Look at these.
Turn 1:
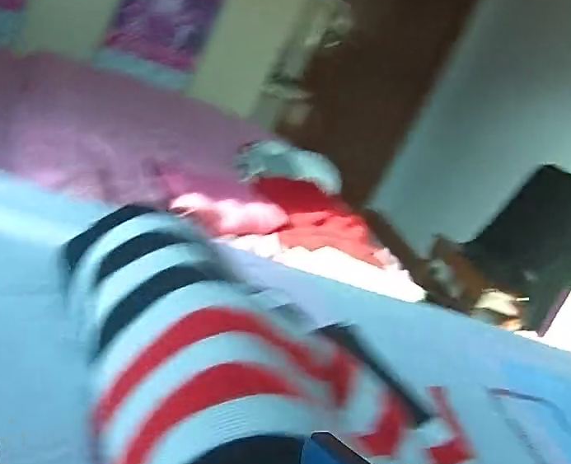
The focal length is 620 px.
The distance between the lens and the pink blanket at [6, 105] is 1.36 m.
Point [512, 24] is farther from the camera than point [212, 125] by 1.39 m.
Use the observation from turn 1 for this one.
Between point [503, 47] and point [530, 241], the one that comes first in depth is point [530, 241].
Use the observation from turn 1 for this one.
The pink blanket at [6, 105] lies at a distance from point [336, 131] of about 2.44 m.
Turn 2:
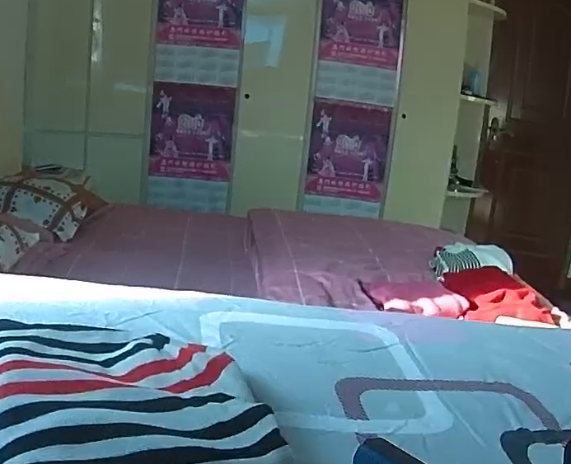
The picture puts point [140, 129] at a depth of 2.85 m.
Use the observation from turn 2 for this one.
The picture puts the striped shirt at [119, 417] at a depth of 0.43 m.
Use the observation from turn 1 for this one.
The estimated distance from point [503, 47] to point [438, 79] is 0.48 m.
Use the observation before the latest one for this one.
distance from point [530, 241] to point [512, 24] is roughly 1.35 m
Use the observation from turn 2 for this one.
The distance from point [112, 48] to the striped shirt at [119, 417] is 2.58 m.
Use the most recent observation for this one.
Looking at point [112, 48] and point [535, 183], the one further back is point [535, 183].
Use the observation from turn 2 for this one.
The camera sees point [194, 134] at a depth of 2.89 m.
